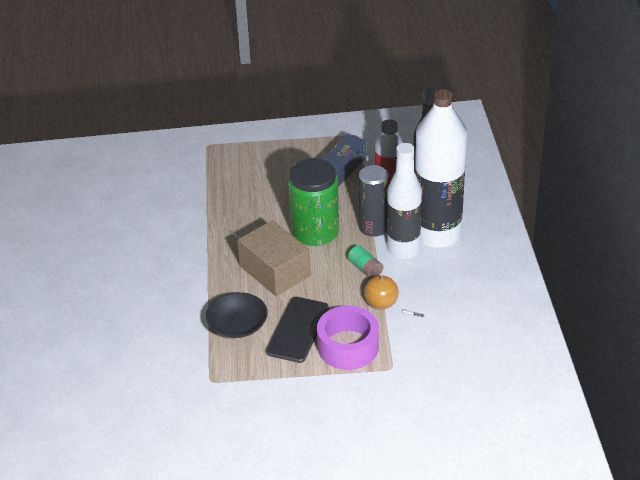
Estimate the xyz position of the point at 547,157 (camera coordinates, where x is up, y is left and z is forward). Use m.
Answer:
(0.176, -0.484, 2.908)

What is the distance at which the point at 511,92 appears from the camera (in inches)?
167.86

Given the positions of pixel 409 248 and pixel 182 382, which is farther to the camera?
pixel 409 248

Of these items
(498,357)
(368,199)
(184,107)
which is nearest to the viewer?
(498,357)

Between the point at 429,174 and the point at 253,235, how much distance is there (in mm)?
330

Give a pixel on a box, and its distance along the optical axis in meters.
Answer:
(274, 257), 2.386 meters

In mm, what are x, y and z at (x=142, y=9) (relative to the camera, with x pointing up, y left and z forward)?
(789, 607, 4676)

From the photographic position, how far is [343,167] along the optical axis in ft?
8.571

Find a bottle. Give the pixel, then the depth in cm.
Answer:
[404,206], 238.7 cm

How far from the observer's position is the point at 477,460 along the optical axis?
2.126 meters

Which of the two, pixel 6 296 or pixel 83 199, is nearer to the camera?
pixel 6 296

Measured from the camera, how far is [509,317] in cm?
235.4

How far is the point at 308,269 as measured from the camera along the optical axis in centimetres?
242.8

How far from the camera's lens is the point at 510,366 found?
227.0 cm

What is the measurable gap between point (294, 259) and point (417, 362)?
28.8cm

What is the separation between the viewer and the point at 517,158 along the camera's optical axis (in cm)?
402.1

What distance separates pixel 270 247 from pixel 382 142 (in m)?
0.314

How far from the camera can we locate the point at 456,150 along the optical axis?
7.702 feet

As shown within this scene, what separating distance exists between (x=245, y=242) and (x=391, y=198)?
269mm
